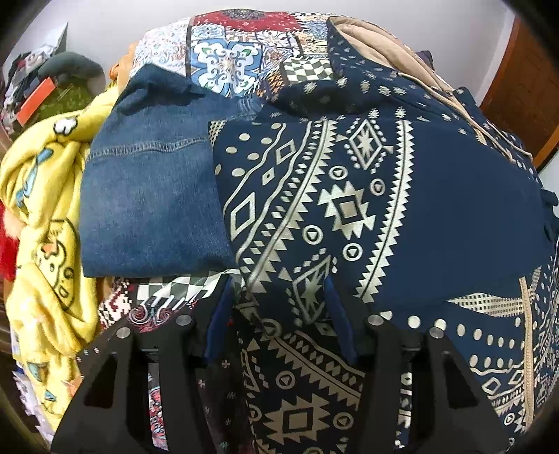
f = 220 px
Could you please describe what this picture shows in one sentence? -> A dark navy garment with white geometric patterns lies spread over a pile of patterned fabrics, with other clothes and cloths around it and two dark gripper fingers at the bottom of the view.
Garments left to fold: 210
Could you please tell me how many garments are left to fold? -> There are 210 garments left to fold.
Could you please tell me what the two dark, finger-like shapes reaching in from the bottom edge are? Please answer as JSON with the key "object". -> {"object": "gripper fingers"}
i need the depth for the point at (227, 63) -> About 274 mm.
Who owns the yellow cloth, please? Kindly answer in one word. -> Unknown
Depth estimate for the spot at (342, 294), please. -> About 90 mm.
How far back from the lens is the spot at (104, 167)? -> About 168 mm.
